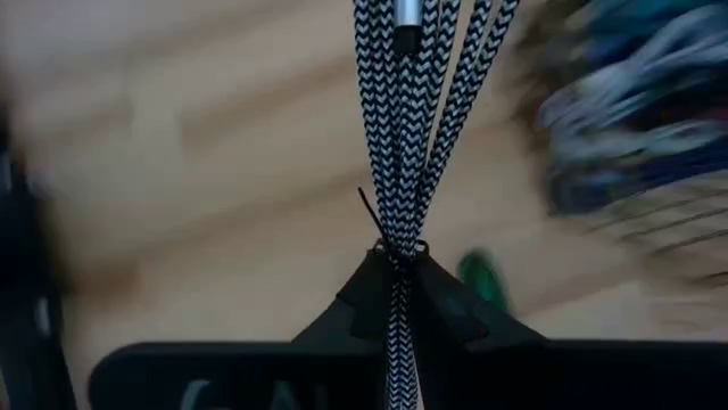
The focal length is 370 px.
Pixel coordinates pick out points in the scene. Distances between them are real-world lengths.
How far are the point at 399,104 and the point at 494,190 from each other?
19.9 centimetres

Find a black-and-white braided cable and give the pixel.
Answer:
[400,136]

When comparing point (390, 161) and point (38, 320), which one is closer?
point (390, 161)

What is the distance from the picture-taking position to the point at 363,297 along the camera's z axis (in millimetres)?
74

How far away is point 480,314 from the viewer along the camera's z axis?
0.223ft

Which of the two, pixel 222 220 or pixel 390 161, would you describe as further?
pixel 222 220

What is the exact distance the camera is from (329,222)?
0.274 metres

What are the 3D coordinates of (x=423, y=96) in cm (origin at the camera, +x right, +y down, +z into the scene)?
(1.4, -2.7, 8.8)

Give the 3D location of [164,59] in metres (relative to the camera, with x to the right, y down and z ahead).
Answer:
(-0.162, -0.119, 0.292)

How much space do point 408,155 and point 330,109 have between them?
0.667 ft

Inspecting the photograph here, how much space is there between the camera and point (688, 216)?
10.24 inches

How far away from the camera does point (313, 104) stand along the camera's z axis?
282 mm

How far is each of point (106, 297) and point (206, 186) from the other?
11.4 cm

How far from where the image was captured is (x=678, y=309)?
256 mm

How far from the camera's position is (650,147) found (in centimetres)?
24.5

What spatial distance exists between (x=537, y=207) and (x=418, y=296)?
0.215 m

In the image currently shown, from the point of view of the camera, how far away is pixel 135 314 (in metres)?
0.276

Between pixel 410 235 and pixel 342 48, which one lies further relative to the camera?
pixel 342 48
